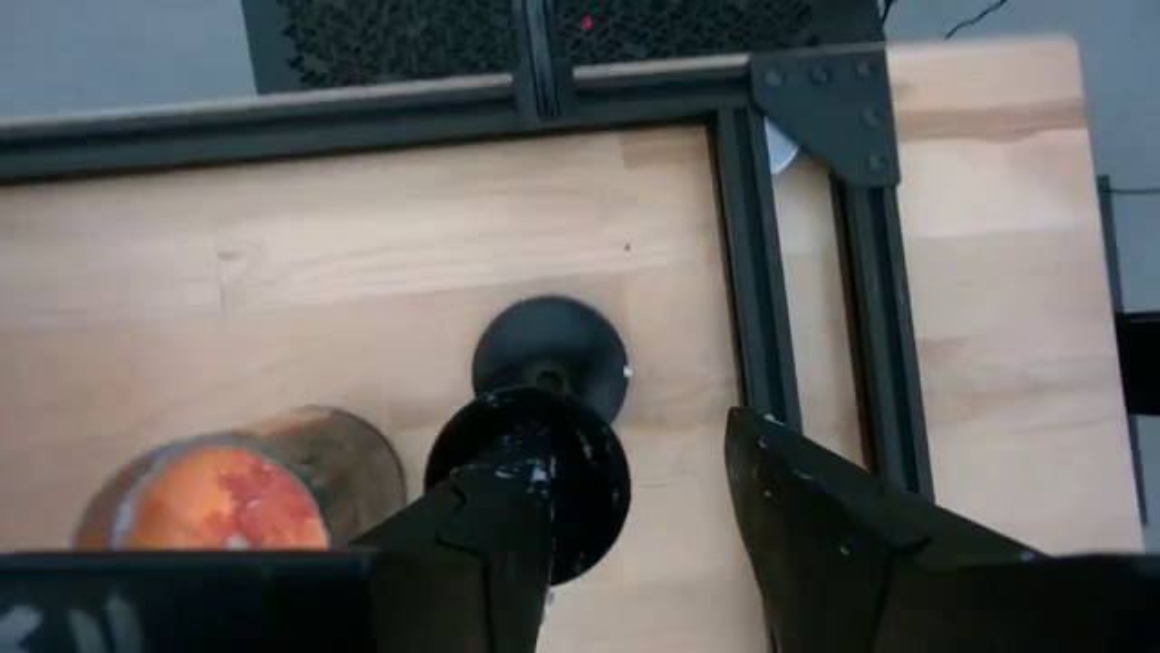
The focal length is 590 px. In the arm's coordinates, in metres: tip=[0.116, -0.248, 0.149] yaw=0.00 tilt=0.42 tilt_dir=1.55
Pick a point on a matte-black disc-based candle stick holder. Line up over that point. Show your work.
Matte-black disc-based candle stick holder: at (550, 354)
Spot straight below the gripper: (604, 395)
Error right in the image ≈ -0.024 m
Error up in the image ≈ 0.017 m
Image right, in the arm's axes = (cos(yaw), sin(yaw)) = (cos(0.00), sin(0.00)) = (1.000, 0.000)
Image up, in the arm's axes = (-sin(yaw), cos(yaw)) = (0.000, 1.000)
Move = error right * image right + error up * image up = -0.024 * (1.000, 0.000) + 0.017 * (0.000, 1.000) = (-0.024, 0.017) m
New position = tip + move = (0.116, -0.248) + (-0.024, 0.017) = (0.092, -0.231) m
Distance to move = sqrt((-0.024)^2 + 0.017^2) = 0.029 m
Lined up before the move (within 0.02 m)? 0.029 >= 0.02, so no
